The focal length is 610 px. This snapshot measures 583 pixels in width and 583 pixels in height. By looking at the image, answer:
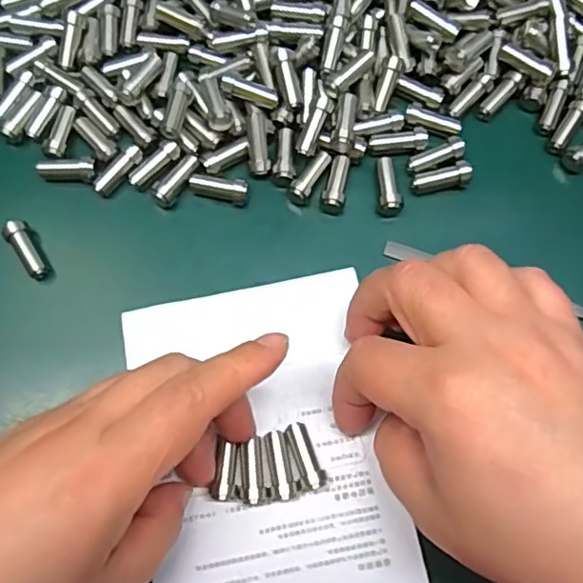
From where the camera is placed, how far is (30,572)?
6.59 inches

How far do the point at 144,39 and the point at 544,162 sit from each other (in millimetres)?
201

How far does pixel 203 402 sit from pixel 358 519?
0.308 ft

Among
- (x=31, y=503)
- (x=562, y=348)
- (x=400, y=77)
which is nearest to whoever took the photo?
(x=31, y=503)

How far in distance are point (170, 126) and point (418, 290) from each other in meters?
0.141

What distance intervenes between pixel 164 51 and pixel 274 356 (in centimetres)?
17.1

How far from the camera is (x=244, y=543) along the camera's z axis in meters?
0.241

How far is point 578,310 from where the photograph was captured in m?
0.269

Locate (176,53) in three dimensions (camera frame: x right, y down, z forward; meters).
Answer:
(-0.056, -0.115, 0.296)

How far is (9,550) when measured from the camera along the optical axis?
0.549ft

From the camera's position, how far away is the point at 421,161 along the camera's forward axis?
0.916ft

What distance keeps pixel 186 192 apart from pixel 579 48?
7.96 inches

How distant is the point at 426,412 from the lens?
7.28 inches

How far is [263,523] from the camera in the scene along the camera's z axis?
24.3cm

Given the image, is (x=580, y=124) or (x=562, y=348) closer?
(x=562, y=348)

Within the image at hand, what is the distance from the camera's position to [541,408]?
6.95 inches

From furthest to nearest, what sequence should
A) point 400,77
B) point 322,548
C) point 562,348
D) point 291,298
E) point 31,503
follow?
1. point 400,77
2. point 291,298
3. point 322,548
4. point 562,348
5. point 31,503

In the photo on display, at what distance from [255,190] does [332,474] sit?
0.131 meters

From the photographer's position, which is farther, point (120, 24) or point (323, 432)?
point (120, 24)

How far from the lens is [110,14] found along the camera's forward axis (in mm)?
299

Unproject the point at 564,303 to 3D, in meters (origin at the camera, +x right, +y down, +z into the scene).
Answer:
(0.095, 0.004, 0.212)

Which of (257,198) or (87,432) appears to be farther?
(257,198)

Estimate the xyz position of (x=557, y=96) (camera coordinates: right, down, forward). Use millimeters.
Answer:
(126, -92, 289)
